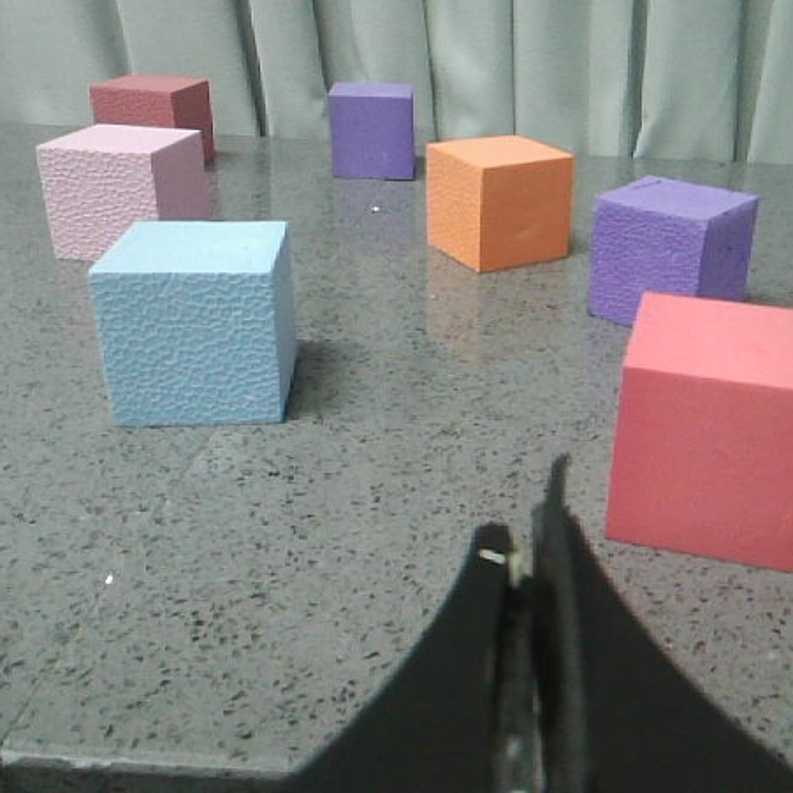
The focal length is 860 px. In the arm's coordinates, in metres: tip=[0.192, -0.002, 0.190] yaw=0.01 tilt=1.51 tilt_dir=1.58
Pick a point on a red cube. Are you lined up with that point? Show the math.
Red cube: at (728, 428)
Where the gripper would land if lowered straight down: below the image
Offset right in the image ≈ 0.056 m
Offset up in the image ≈ 0.117 m
Image right, in the arm's axes = (cos(yaw), sin(yaw)) = (cos(0.01), sin(0.01)) = (1.000, 0.010)
Image up, in the arm's axes = (-sin(yaw), cos(yaw)) = (-0.010, 1.000)
Move = offset right · image right + offset up · image up = 0.056 · (1.000, 0.010) + 0.117 · (-0.010, 1.000) = (0.055, 0.118) m
Target = tip + move = (0.192, -0.002) + (0.055, 0.118) = (0.247, 0.116) m
Distance to move = √(0.055² + 0.118²) = 0.130 m
Lined up (within 0.02 m)? 0.130 ≥ 0.02, so no
